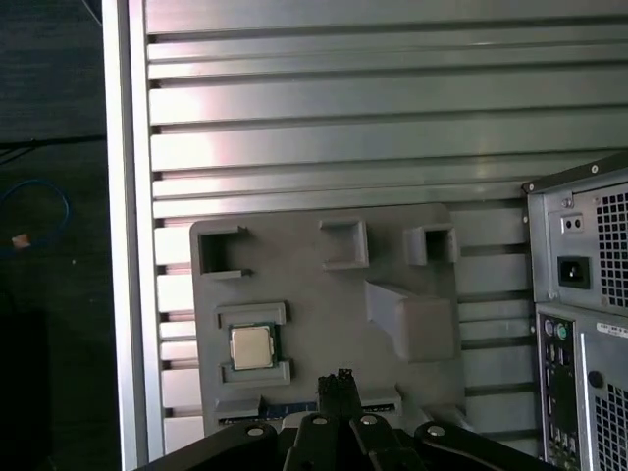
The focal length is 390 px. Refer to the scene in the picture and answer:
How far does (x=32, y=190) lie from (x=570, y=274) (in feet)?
4.616

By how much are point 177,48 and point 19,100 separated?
121.2 cm

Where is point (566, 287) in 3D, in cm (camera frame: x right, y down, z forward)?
(19.7, 3.6, 30.0)

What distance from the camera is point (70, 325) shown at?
1.166 metres

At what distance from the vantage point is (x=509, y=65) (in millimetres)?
340

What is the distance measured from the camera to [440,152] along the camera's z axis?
336 mm

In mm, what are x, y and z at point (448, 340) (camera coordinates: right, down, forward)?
(64, 47, 183)

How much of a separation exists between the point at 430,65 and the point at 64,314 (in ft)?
4.117

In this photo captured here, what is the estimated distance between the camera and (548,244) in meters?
0.321

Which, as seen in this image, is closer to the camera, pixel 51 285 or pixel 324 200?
pixel 324 200

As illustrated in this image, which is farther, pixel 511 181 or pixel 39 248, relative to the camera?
pixel 39 248

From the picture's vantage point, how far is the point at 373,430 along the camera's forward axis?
0.346 ft

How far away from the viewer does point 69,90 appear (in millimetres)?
1203

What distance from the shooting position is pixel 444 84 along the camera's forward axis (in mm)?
338

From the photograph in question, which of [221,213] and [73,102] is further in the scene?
[73,102]

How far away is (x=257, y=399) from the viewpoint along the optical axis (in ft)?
1.023

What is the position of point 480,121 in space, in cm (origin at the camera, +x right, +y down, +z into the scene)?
(14.5, -10.4, 33.7)

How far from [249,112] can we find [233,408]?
0.243 meters

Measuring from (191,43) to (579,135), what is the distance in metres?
0.350

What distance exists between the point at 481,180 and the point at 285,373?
234mm

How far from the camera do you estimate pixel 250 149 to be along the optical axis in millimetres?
331
